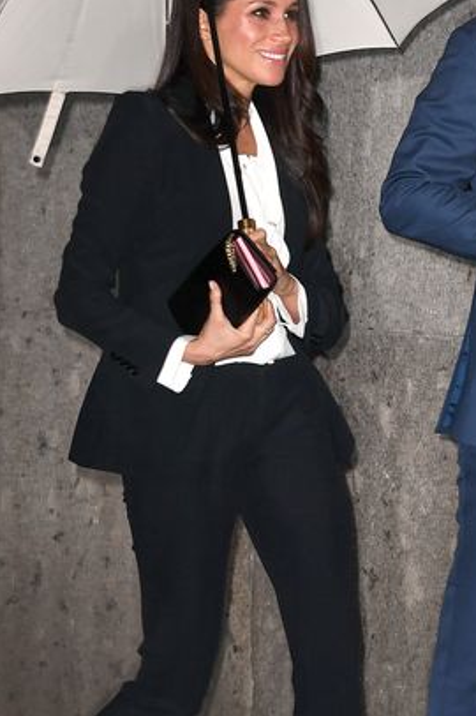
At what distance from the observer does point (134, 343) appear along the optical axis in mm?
9173

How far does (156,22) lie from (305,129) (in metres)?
0.72

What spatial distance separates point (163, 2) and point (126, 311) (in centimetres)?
115

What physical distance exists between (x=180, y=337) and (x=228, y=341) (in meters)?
0.17

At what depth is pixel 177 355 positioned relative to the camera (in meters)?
9.15

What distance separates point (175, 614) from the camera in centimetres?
929

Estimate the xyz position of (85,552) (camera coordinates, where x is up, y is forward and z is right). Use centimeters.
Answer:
(-54, 1334, -42)

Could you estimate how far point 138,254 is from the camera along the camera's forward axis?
9.37 m

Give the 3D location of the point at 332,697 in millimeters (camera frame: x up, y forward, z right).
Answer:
(-646, 9180, 180)

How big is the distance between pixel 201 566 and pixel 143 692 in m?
0.28

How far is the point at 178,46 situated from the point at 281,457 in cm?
82

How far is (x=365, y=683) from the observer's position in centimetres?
1225

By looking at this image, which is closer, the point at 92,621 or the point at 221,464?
the point at 221,464

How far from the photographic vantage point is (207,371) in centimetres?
926

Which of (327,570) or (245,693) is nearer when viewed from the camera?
(327,570)

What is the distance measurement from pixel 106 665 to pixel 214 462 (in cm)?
407

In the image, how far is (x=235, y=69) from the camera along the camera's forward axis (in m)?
9.26

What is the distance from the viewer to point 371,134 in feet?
39.8

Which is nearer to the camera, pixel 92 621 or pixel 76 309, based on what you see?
pixel 76 309

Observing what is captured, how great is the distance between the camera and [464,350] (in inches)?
404

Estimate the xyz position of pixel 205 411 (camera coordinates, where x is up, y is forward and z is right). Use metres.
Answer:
(-0.10, 9.23, -0.06)
